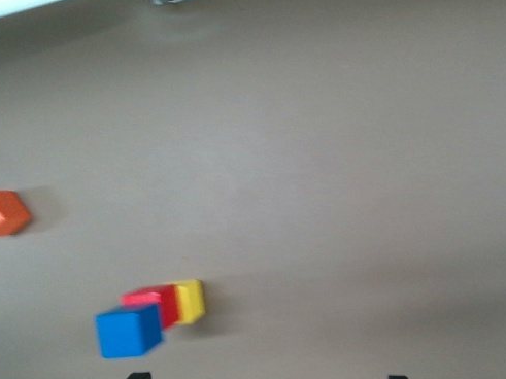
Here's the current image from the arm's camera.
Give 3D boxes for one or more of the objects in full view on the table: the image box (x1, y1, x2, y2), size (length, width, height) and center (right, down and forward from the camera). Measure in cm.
1. yellow cube: [171, 279, 205, 324]; [5.4, 2.3, 5.2]; [-8.5, 14.9, 54.0] cm

